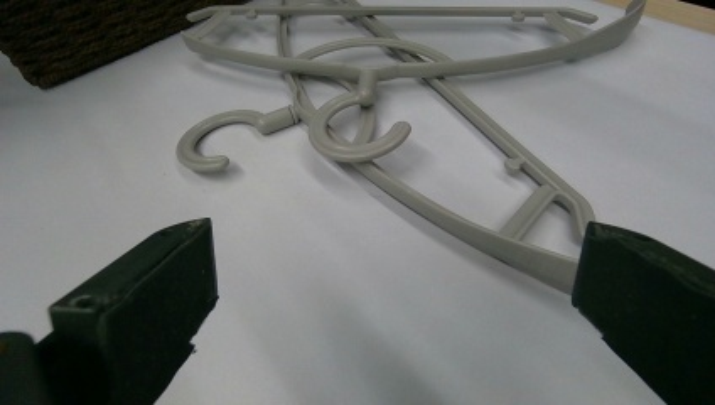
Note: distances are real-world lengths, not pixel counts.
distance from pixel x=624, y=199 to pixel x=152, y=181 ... 28 cm
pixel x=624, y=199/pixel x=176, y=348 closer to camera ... pixel x=176, y=348
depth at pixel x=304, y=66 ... 28 cm
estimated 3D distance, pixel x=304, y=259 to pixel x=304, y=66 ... 16 cm
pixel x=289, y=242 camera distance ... 20 cm
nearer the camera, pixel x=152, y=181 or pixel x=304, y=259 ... pixel x=304, y=259
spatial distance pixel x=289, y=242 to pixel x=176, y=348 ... 14 cm
